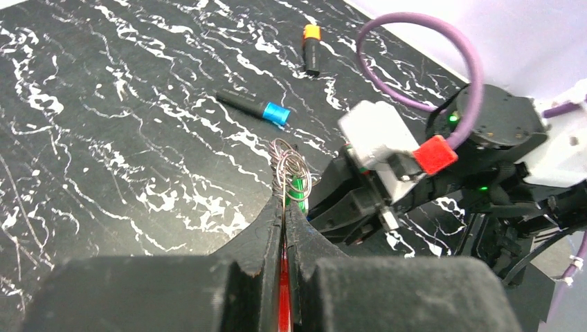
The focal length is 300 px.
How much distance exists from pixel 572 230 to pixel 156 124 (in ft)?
1.67

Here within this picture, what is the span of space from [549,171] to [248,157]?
1.002ft

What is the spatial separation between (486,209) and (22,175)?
1.583 feet

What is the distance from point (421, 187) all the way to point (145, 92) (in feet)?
1.19

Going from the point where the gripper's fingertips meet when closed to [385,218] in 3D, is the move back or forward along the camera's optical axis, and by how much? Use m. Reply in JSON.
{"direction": "forward", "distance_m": 0.080}

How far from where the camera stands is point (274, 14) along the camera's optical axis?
0.54m

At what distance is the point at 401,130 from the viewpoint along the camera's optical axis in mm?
190

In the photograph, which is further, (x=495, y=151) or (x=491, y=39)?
(x=491, y=39)

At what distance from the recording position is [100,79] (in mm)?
400

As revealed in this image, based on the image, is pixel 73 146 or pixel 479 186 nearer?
pixel 479 186

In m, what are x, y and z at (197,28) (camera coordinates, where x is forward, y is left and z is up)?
(0.482, 0.147, 0.227)

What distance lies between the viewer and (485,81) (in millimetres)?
596

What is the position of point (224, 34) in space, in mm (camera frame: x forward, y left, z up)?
(488, 104, 220)

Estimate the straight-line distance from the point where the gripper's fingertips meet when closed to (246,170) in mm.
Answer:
240

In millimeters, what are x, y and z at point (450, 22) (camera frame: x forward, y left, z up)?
(562, -309, 278)

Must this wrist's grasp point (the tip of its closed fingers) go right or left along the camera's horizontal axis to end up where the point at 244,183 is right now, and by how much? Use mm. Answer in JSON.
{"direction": "left", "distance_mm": 53}

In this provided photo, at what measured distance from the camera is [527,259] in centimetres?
37.5

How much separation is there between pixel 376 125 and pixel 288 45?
0.37 m

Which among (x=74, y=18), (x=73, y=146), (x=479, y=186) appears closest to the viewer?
(x=479, y=186)

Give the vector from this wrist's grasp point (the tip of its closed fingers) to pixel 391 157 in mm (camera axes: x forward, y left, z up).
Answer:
(39, -67, 25)

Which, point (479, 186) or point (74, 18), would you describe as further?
point (74, 18)

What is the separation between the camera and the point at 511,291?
1.252ft

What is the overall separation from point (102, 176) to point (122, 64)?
176 millimetres

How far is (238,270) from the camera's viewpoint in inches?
1.54

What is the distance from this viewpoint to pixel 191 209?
34.5 cm

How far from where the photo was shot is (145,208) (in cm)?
33.5

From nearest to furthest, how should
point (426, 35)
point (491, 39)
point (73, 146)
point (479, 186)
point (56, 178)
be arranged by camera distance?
point (479, 186)
point (56, 178)
point (73, 146)
point (491, 39)
point (426, 35)
